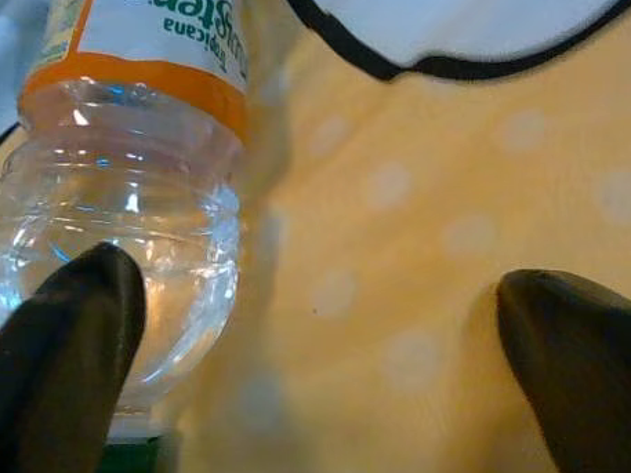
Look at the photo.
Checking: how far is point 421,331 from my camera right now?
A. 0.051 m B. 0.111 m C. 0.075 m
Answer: B
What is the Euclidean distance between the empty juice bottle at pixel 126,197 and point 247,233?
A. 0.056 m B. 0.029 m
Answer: B
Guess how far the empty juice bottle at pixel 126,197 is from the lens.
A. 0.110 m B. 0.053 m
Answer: A
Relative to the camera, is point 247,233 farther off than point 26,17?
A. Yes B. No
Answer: B
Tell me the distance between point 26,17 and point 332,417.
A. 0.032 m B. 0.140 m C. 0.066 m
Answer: B
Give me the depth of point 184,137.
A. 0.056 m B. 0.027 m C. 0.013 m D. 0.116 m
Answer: D
